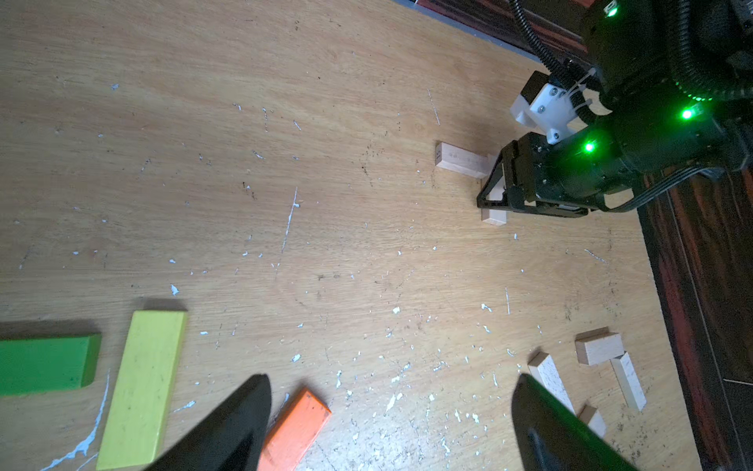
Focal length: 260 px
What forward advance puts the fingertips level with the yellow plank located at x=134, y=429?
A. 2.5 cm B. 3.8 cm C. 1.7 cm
B. 3.8 cm
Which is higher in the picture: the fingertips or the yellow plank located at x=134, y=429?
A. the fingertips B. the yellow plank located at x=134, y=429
A. the fingertips
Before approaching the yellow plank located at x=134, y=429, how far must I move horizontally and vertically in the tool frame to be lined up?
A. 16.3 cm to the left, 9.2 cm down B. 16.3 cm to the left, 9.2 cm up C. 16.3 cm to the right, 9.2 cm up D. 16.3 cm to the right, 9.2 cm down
A. 16.3 cm to the left, 9.2 cm down
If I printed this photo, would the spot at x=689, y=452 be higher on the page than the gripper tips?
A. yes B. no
B. no
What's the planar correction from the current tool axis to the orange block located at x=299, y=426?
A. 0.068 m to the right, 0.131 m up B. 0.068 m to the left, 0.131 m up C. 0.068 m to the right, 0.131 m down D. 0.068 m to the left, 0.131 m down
D. 0.068 m to the left, 0.131 m down
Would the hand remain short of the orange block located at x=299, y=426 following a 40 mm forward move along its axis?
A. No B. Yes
B. Yes
